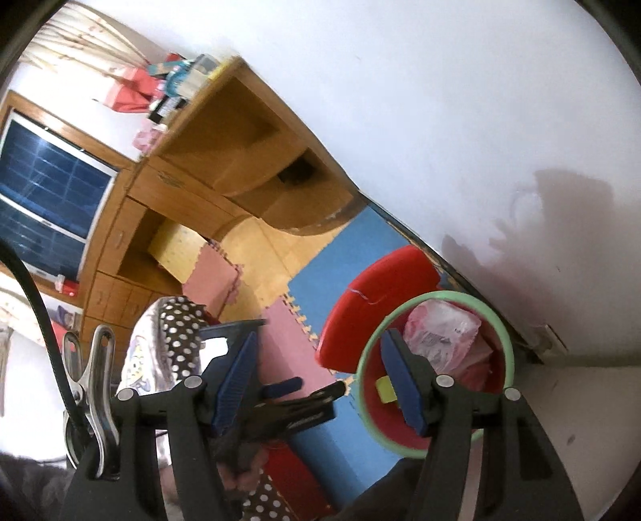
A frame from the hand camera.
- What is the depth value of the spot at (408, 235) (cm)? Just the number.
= 92.7
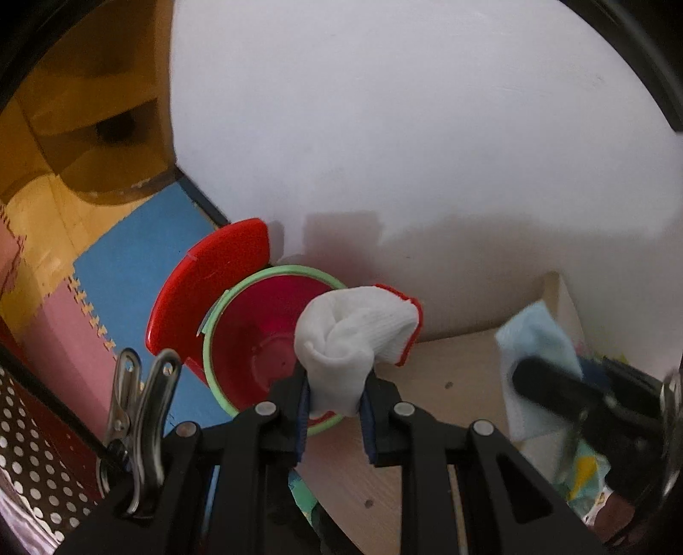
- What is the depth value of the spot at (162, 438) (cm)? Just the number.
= 5.7
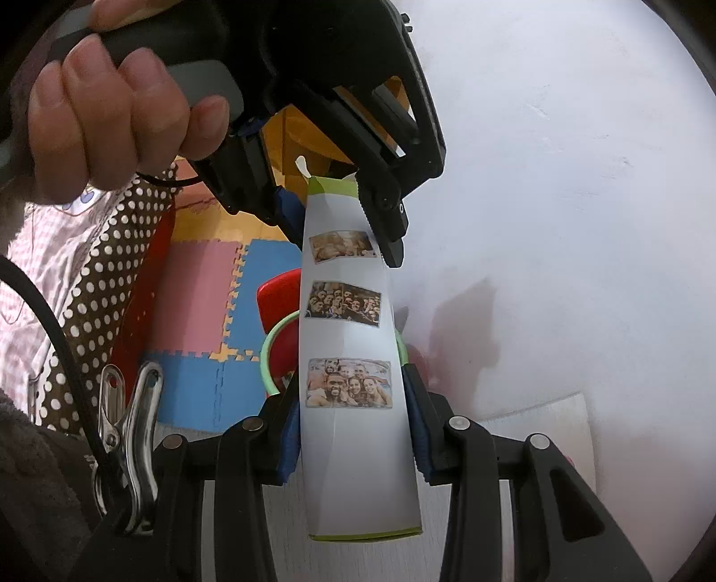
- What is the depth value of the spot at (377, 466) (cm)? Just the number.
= 7.7
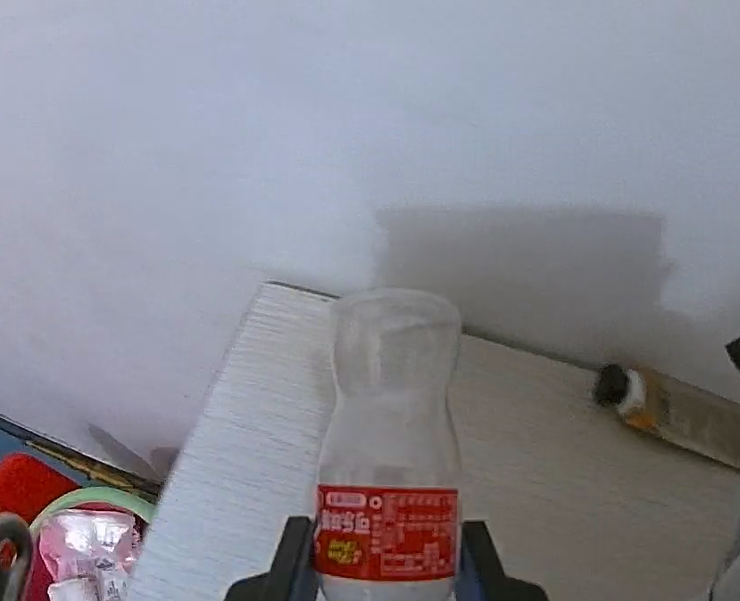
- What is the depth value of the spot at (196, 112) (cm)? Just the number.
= 25.2
